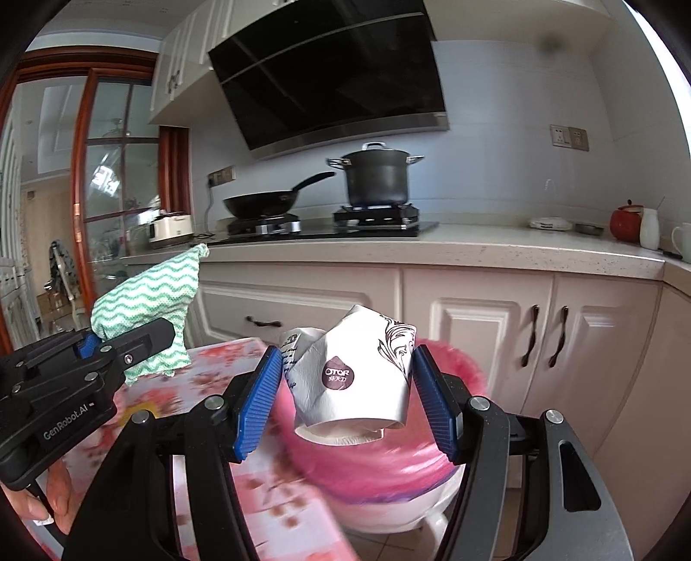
The z-distance from the camera to the counter at (497, 250) is 38.5 cm.
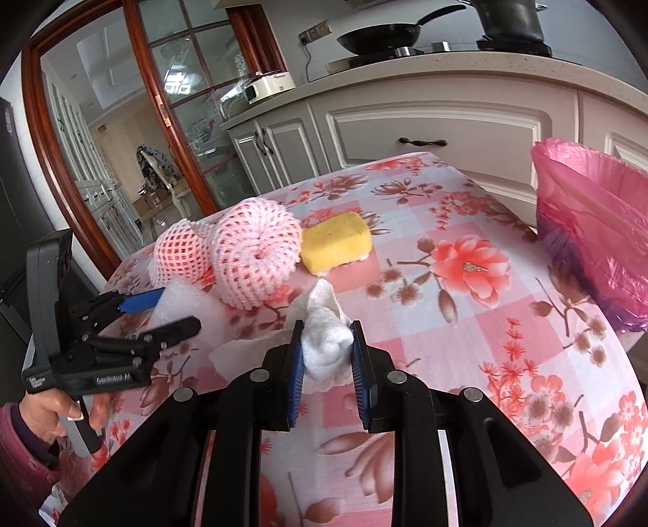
The z-distance from the camera to the yellow sponge at (336, 241) is 22.2 cm.
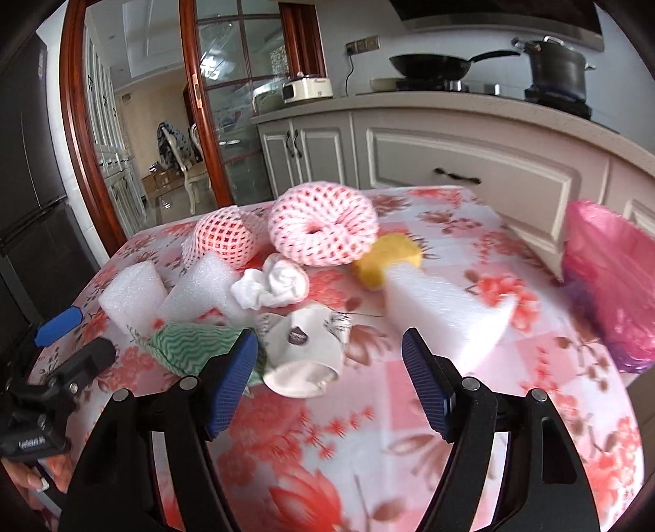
The z-distance from the camera to the crushed paper cup at (307, 352) is 14.2 cm.
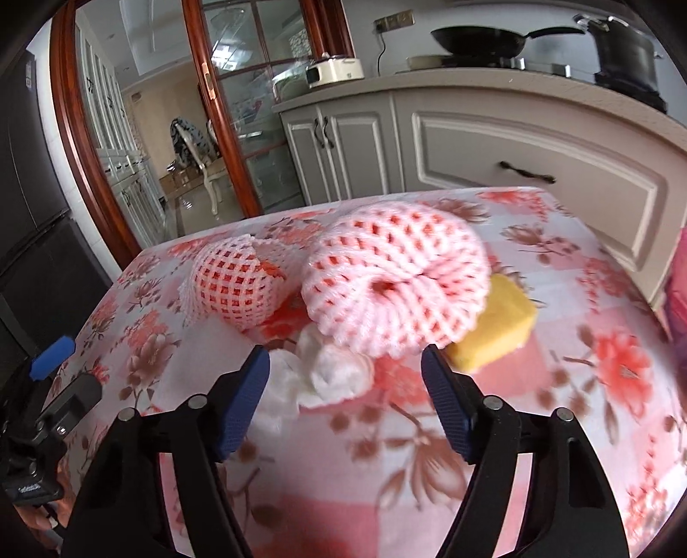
The z-distance from the camera to the tissue at (331, 374) is 12.7 cm.
